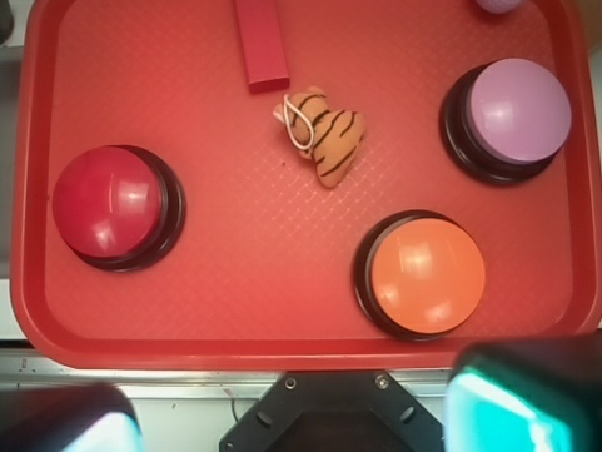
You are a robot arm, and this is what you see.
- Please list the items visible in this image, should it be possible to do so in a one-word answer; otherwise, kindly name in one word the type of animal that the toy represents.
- Tiger
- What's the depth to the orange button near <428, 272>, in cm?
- 25.1 cm.
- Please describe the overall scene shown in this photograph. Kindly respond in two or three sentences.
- The photograph shows a red tray, viewed from above, holding three dome-shaped push buttons with black bases, a small striped tiger toy with a white loop, and a red rectangular block. Part of a purple object is also visible at the upper edge. Parts of a dark gripper appear along the bottom of the image, with a teal glow near the lower right.
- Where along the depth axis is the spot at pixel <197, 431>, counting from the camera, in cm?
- 27.1 cm.
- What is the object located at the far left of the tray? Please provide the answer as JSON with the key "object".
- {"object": "red push button with a black base"}
